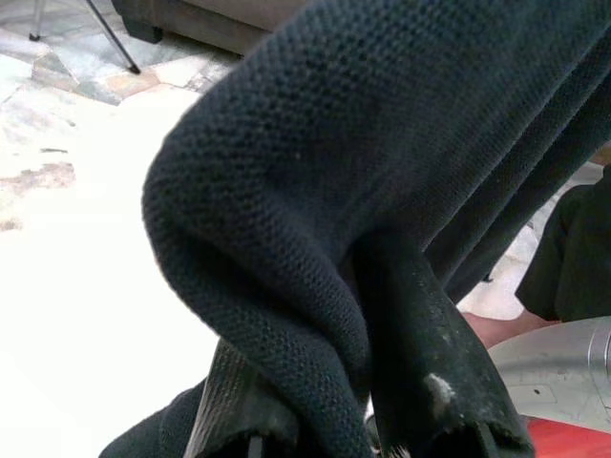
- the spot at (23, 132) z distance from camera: 1.12 meters
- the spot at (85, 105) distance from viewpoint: 1.23 meters
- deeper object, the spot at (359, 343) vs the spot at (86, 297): the spot at (86, 297)
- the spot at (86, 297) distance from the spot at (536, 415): 0.85 meters
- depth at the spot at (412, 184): 0.08 meters
